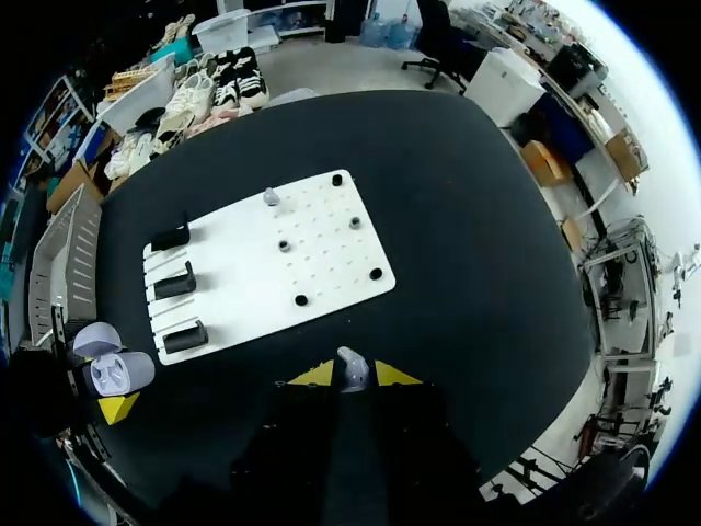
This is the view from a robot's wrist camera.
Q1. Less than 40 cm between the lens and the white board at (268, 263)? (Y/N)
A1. Y

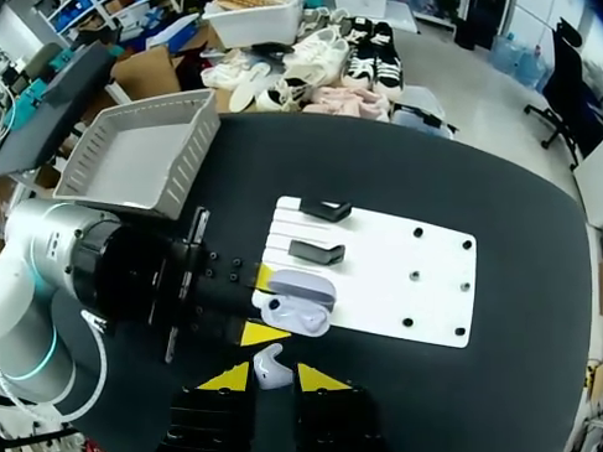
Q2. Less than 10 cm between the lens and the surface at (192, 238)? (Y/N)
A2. N

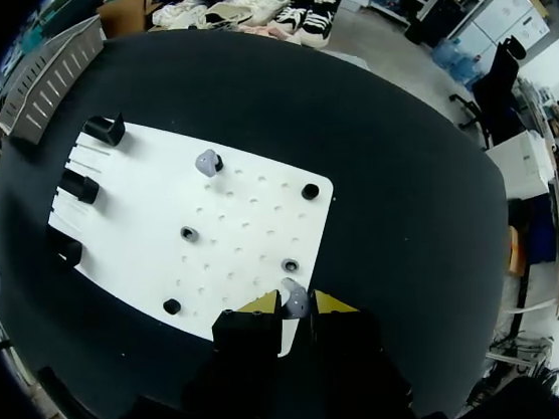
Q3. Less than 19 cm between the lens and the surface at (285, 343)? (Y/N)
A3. Y

